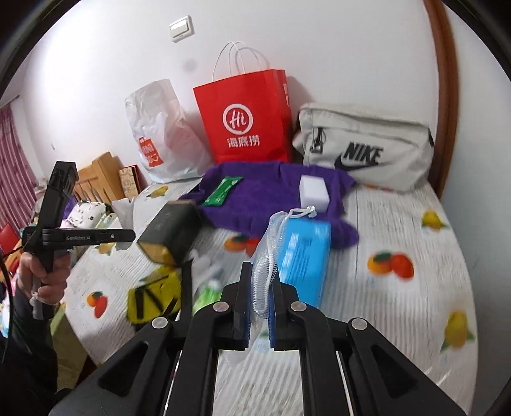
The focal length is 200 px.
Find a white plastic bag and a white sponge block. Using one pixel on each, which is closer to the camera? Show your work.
White plastic bag: at (172, 153), depth ≈ 50.8 cm
White sponge block: at (313, 188), depth ≈ 37.5 cm
Depths: 37.5 < 50.8
Closer to the camera: white sponge block
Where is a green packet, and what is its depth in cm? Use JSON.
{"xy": [217, 198], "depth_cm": 45.7}
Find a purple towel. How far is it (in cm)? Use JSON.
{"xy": [268, 188], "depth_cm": 45.5}
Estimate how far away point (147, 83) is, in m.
0.55
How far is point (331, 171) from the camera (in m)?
0.42
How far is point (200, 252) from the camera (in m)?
0.35
